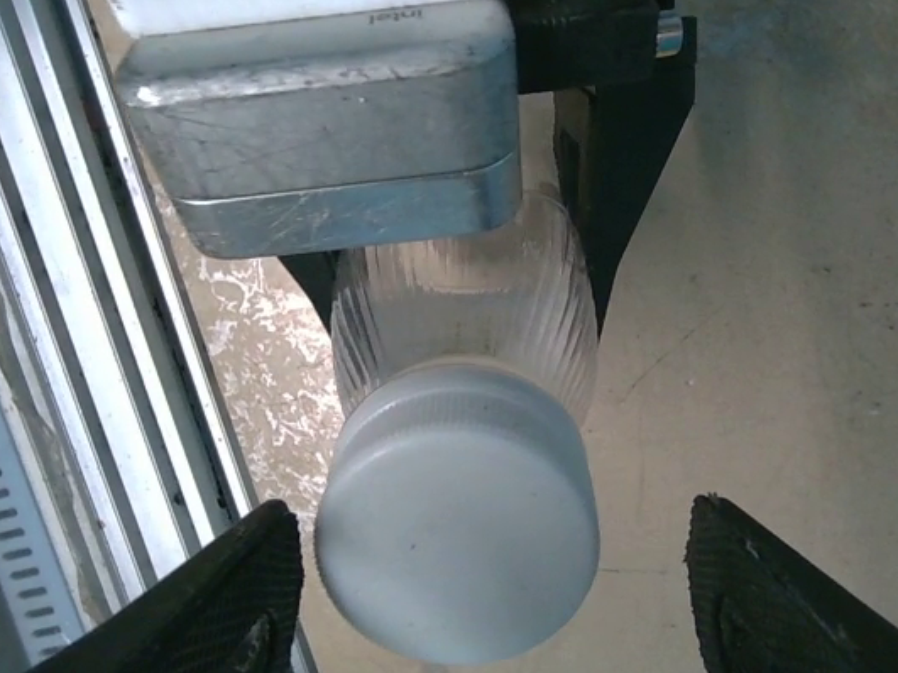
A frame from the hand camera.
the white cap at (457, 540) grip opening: 3.7 cm
